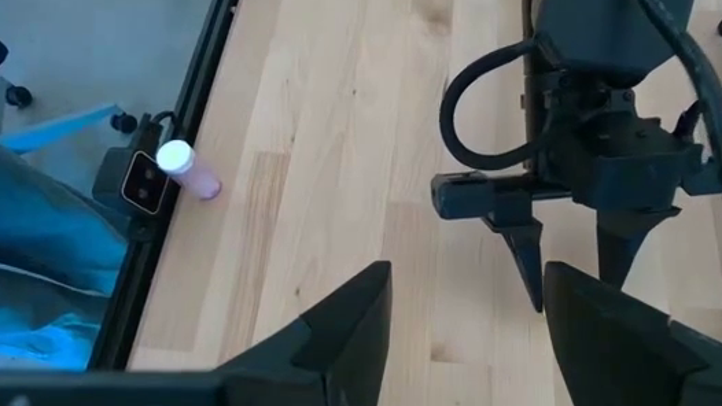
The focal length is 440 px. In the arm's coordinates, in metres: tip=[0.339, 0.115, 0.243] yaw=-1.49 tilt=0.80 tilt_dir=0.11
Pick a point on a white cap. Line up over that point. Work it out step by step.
White cap: pixel (173, 152)
Where the gripper would land: (443, 374)
Offset right in the picture: about -0.206 m
Offset up in the picture: about 0.155 m
Picture right, in the arm's axes = (cos(yaw), sin(yaw)) = (cos(-1.49), sin(-1.49)) = (0.081, -0.997)
Picture up, in the arm's axes = (-sin(yaw), cos(yaw)) = (0.997, 0.081)
Move = offset right * picture right + offset up * picture up = -0.206 * (0.081, -0.997) + 0.155 * (0.997, 0.081) = (0.138, 0.218) m
Goal = tip + move = (0.339, 0.115) + (0.138, 0.218) = (0.477, 0.333) m
Distance to move = sqrt(0.138^2 + 0.218^2) = 0.258 m
Lined up already (within 0.02 m)? 0.258 >= 0.02, so no
